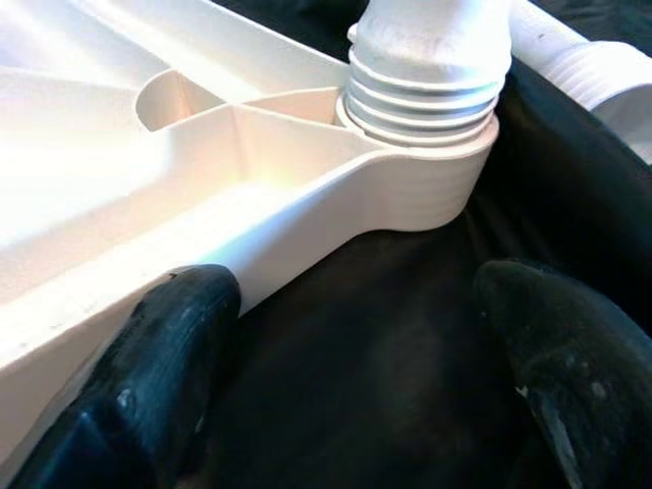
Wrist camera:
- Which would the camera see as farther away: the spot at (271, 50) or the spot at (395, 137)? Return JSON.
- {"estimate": "spot at (271, 50)"}
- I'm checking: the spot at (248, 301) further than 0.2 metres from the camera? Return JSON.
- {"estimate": false}
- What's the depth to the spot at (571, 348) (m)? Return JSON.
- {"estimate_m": 0.066}
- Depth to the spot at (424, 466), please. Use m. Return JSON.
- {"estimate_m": 0.086}
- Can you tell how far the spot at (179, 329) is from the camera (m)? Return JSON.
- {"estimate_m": 0.069}
